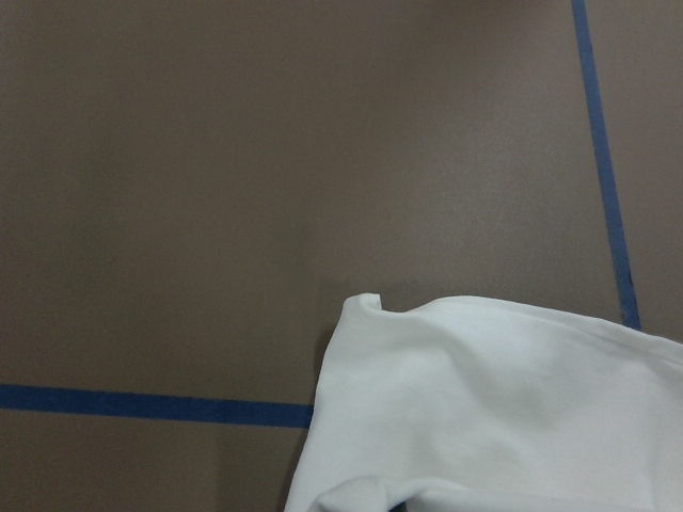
Question: Tell me if the surface at x=585, y=63 is farther away than the surface at x=552, y=281.
Answer: yes

Question: From this vantage point, how far off is the surface at x=29, y=127? [cm]
Answer: 25.7 centimetres

Question: How long would a straight line from the surface at x=161, y=49 to the surface at x=174, y=181 be? [cm]
Answer: 8.7 centimetres

Question: Need depth of the surface at x=174, y=181 from the camera. [cm]
Answer: 25.7 centimetres

